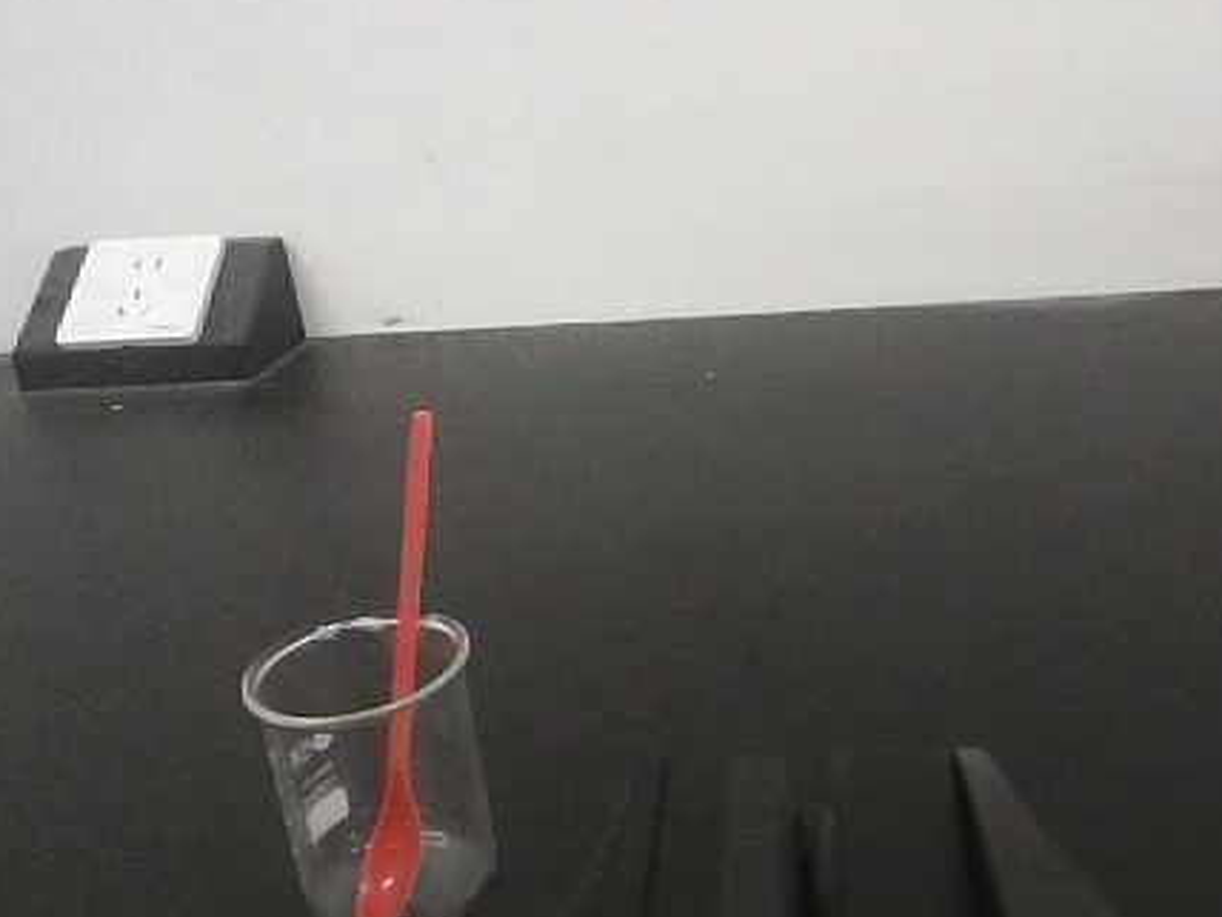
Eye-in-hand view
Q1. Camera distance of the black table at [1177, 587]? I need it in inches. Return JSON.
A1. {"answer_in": 21.0}

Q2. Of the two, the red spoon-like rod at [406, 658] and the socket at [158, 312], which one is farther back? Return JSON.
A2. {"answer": "socket"}

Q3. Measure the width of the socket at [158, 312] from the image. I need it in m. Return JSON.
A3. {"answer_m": 0.086}

